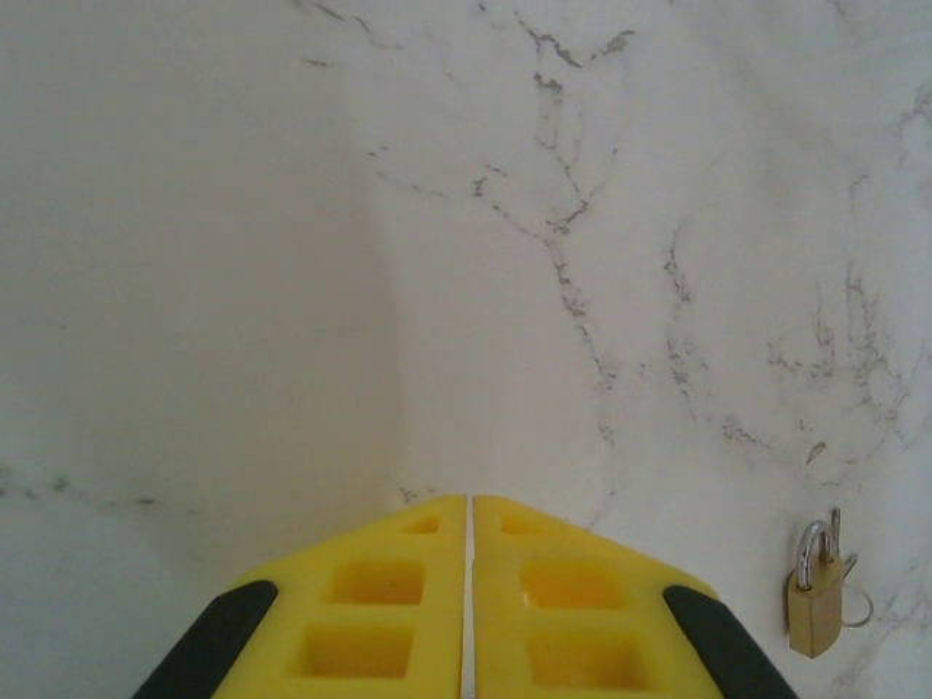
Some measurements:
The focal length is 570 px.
camera-to-small brass padlock distance: 7.2 in
